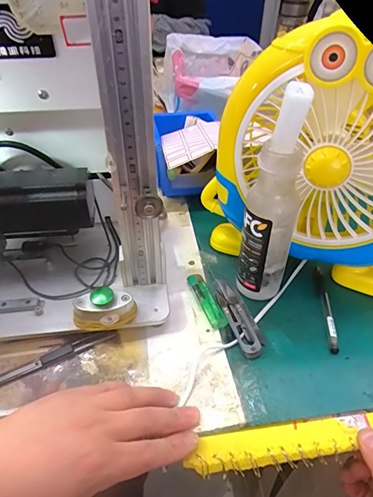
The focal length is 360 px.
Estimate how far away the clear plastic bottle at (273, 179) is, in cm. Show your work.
Endpoints: (297, 81), (253, 299)
True span ≈ 22.1 cm
Span in the image = sqrt((297 - 253)^2 + (299 - 81)^2) = 222 px
Depth = focal length * true span / span in the image = 360 * 22.1 / 222 = 35.8 cm
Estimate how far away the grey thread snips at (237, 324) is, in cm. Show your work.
Endpoints: (216, 279), (255, 358)
True span ≈ 9.7 cm
Span in the image = sqrt((255 - 216)^2 + (358 - 279)^2) = 88 px
Depth = focal length * true span / span in the image = 360 * 9.7 / 88 = 39.7 cm
